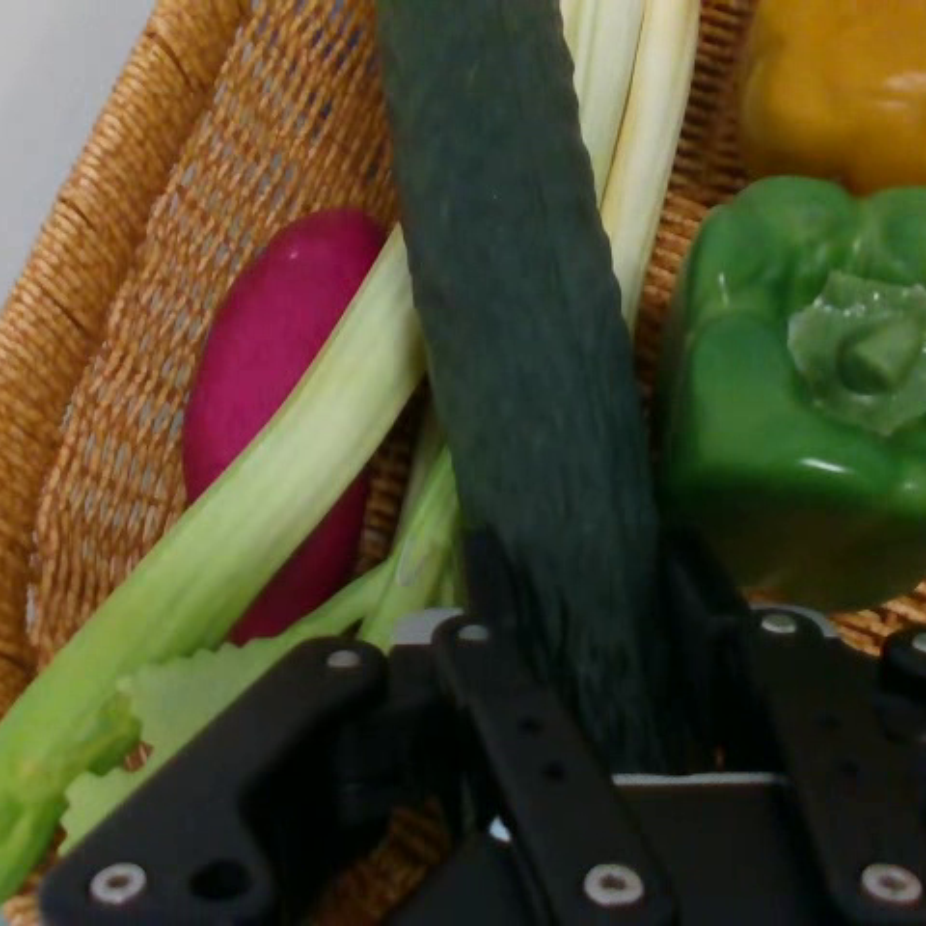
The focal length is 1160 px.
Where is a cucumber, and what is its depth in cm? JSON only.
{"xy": [521, 346], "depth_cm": 19.5}
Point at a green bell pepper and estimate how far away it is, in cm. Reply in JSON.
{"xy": [838, 384], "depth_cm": 19.2}
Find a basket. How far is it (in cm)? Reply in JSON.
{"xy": [45, 425], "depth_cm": 26.1}
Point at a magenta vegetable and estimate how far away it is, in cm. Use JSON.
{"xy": [284, 384], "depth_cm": 25.3}
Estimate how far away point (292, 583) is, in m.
0.23
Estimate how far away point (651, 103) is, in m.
0.28
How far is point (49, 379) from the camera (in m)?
0.26
